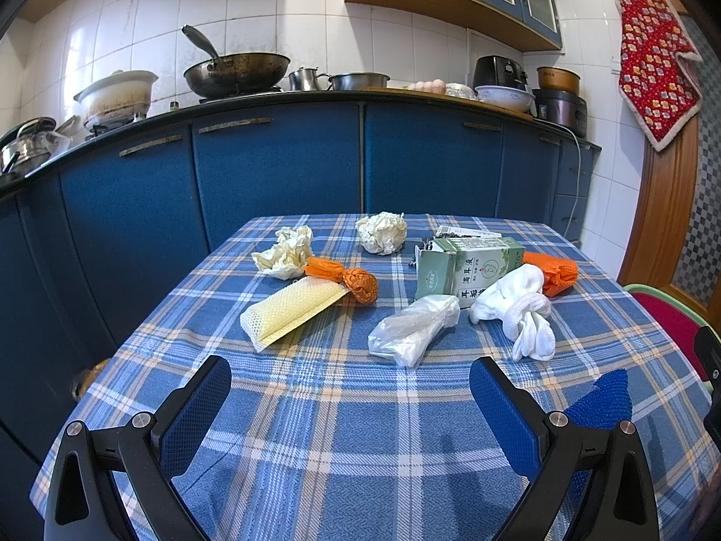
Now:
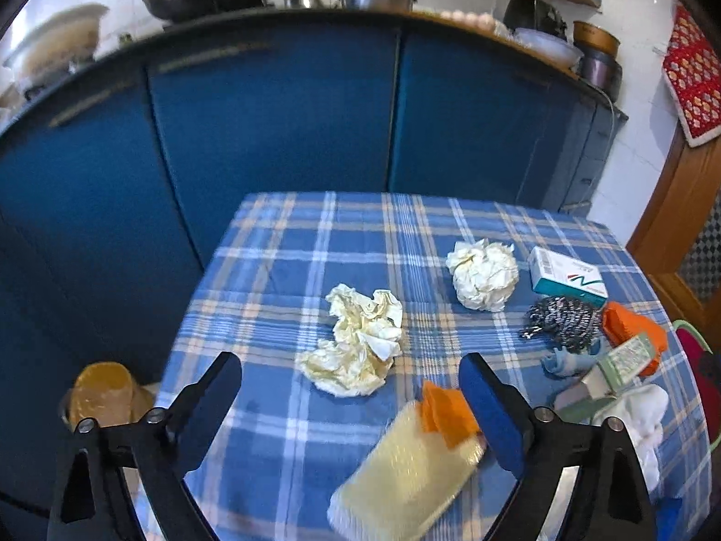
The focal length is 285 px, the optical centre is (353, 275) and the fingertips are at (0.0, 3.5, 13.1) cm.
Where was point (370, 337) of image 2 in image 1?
[291, 240]
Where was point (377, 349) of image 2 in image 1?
[293, 244]
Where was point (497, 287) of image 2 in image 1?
[380, 228]
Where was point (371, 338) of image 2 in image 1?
[291, 240]
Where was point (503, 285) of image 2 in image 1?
[384, 227]
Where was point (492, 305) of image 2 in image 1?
[384, 245]
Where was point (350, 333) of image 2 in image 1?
[282, 243]
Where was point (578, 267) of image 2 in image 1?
[477, 233]
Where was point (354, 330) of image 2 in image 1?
[285, 241]
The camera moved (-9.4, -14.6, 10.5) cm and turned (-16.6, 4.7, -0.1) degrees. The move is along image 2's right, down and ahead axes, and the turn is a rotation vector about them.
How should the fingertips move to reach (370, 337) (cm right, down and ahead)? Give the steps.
In image 1: (291, 240)
Lens distortion: small
Without the rotation = (291, 240) rotated by (16.6, -4.7, 0.1) degrees = (260, 148)
Shift in y = 148 - 337 = -189 px
Pixels from centre = 148 - 275 = -127 px
Depth = (focal length × move down - pixels from centre × move ahead) / shift = (285 × (-14.6) - (-127) × 10.5) / (-189) = (-4161 - (-1333.5)) / (-189) = -2827.5 / (-189) = 15.0 cm
Right of the camera = (x - centre x) × depth / focal length = (370 - 353) × 15.0 / 285 = 0.9 cm
Down from the camera = (y - centre y) × depth / focal length = (337 - 275) × 15.0 / 285 = 3.3 cm
Offset = (right, down, depth) - fingertips = (0.9, 3.3, 15.0) - (0.0, 3.5, 13.1) = (0.9, -0.2, 1.9) cm
Would closing now pinch that exact spot? no
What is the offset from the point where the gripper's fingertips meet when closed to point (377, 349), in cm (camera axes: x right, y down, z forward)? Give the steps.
In image 1: (293, 244)
Lens distortion: small
Without the rotation = (293, 244) rotated by (16.6, -4.7, 0.1) degrees = (262, 153)
Shift in y = 153 - 349 = -196 px
Pixels from centre = 153 - 275 = -122 px
Depth = (focal length × move down - pixels from centre × move ahead) / shift = (285 × (-14.6) - (-122) × 10.5) / (-196) = (-4161 - (-1281)) / (-196) = -2880 / (-196) = 14.7 cm
Right of the camera = (x - centre x) × depth / focal length = (377 - 353) × 14.7 / 285 = 1.2 cm
Down from the camera = (y - centre y) × depth / focal length = (349 - 275) × 14.7 / 285 = 3.8 cm
Offset = (right, down, depth) - fingertips = (1.2, 3.8, 14.7) - (0.0, 3.5, 13.1) = (1.2, 0.3, 1.6) cm
Would closing now pinch that exact spot? maybe
